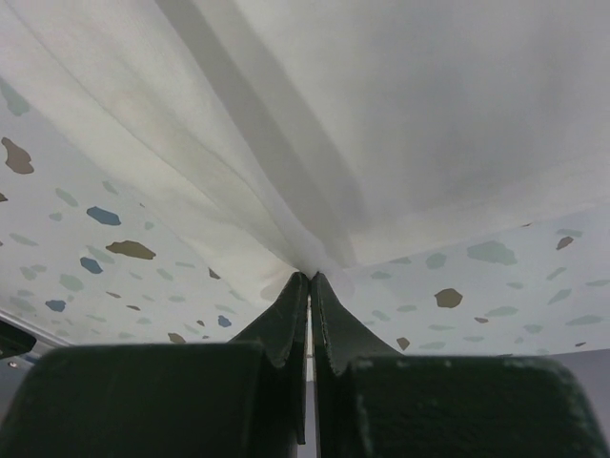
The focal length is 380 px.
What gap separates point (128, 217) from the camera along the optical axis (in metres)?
0.179

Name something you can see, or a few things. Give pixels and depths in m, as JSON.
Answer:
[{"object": "white cloth", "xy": [381, 105], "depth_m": 0.122}]

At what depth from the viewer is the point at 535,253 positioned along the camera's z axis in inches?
6.60

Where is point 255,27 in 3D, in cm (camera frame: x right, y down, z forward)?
(-1.6, -6.0, 10.8)

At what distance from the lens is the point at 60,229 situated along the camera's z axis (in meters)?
0.193

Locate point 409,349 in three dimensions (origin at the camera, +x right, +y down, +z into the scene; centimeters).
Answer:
(6.5, 7.7, 25.2)

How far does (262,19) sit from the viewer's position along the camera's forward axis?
4.17 inches

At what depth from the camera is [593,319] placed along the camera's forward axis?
0.202 meters

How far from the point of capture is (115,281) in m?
0.225

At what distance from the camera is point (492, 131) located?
0.409ft

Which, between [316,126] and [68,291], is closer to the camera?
[316,126]

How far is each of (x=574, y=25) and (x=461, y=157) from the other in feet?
0.157

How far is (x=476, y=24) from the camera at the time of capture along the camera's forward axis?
0.101m

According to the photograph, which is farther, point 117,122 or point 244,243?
point 244,243

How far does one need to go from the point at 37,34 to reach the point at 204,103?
0.053 m

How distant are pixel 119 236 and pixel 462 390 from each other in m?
0.196

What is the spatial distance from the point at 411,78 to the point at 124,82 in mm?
93

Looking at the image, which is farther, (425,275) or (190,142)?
(425,275)
